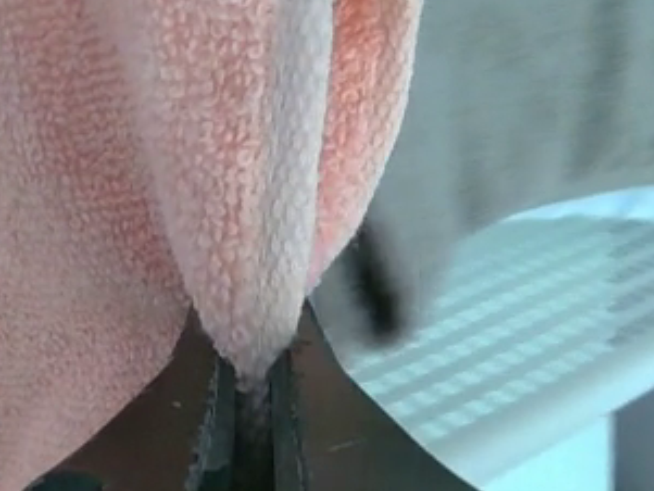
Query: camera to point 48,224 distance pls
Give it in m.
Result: roughly 0.158 m
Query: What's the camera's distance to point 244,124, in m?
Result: roughly 0.126 m
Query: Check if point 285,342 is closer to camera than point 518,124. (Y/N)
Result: Y
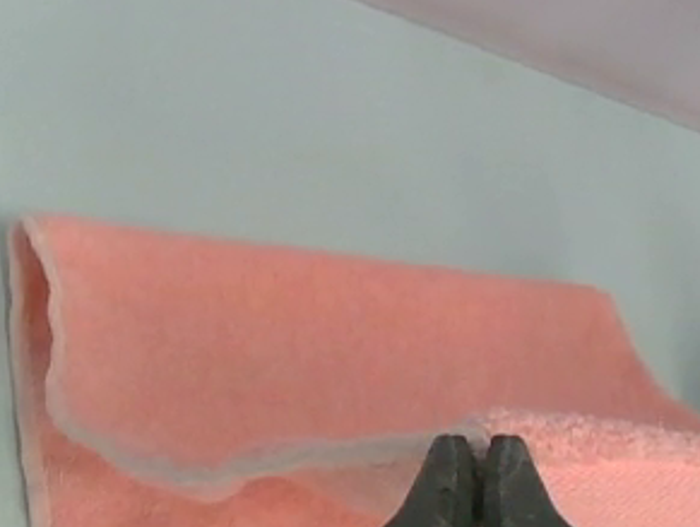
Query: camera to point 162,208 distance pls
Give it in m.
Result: roughly 0.440 m
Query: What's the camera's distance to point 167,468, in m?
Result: roughly 0.361 m
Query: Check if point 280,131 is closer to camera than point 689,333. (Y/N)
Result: Y
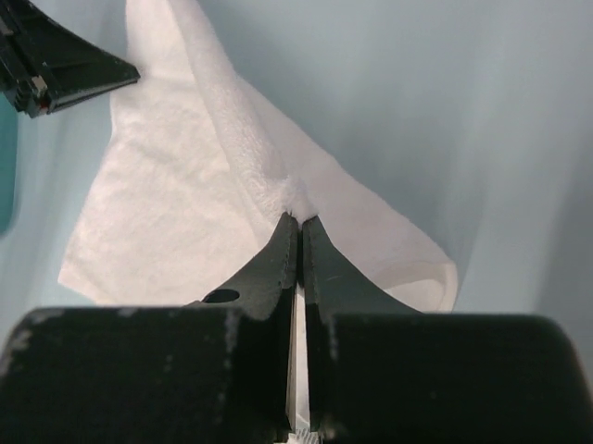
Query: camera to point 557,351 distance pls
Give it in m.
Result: roughly 0.036 m
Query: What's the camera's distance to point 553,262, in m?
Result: roughly 0.231 m
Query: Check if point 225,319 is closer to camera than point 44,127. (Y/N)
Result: Y
